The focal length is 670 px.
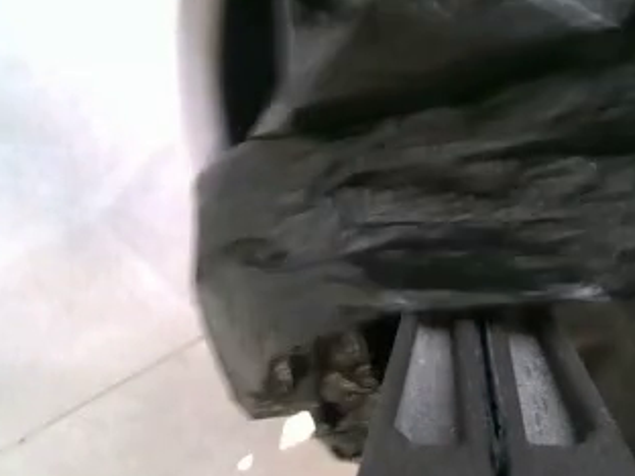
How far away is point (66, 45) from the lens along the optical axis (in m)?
0.41

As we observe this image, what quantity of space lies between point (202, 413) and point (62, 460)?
0.11 metres

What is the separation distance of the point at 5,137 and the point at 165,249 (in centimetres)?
11.5

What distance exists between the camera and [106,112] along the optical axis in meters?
0.42

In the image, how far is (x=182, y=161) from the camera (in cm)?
42.8

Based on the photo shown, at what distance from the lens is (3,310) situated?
46.6 centimetres

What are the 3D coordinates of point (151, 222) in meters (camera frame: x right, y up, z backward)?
(-0.104, 0.009, -0.440)

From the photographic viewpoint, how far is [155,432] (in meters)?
0.48

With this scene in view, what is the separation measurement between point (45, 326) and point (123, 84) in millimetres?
172

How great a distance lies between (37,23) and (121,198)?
0.11 m

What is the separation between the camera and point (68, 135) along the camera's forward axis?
0.43 meters

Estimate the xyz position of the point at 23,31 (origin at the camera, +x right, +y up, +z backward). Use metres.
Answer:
(-0.169, 0.120, -0.415)

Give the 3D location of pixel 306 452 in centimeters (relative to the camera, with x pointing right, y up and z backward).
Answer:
(-0.8, -15.7, -48.4)

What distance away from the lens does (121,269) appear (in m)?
0.45

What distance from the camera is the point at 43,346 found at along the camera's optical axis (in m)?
0.47

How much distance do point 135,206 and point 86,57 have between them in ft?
0.30

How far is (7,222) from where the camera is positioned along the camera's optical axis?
17.67 inches

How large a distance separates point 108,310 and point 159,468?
0.13 meters
